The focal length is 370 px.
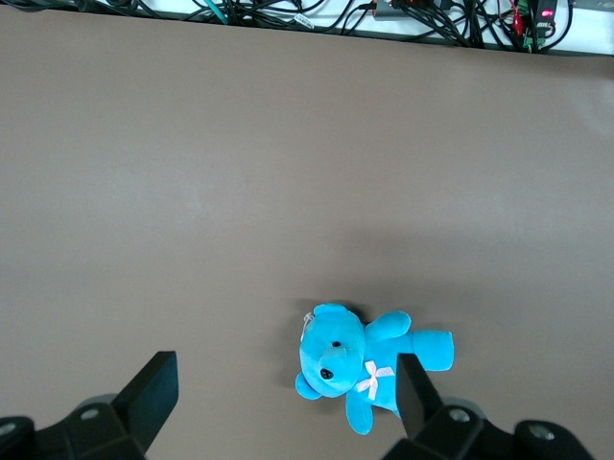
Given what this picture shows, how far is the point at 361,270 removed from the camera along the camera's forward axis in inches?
22.43

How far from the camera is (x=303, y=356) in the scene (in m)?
0.48

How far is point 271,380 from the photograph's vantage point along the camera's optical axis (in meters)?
0.57

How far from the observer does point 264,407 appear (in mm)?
575

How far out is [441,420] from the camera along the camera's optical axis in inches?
3.73

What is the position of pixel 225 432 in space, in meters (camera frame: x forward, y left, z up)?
(0.576, 0.130, -0.308)

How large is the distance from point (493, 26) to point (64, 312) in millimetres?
805

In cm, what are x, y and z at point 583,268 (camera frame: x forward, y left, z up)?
(57.4, -42.6, -5.3)

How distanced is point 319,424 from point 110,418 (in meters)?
0.54

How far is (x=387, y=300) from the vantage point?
57.2cm

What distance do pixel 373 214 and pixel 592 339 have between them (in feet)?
1.30

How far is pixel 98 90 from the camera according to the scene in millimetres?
563

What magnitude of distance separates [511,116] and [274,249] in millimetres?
417

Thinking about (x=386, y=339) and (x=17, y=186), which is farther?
(x=17, y=186)

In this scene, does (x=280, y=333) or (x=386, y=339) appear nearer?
(x=386, y=339)

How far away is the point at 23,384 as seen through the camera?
1.893 feet

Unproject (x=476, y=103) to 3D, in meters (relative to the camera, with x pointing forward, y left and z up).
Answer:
(0.567, -0.255, 0.201)

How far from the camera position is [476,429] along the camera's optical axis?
9.2 centimetres

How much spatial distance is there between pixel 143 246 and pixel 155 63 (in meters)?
0.28

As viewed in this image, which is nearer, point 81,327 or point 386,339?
point 386,339

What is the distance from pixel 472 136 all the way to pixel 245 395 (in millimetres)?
530
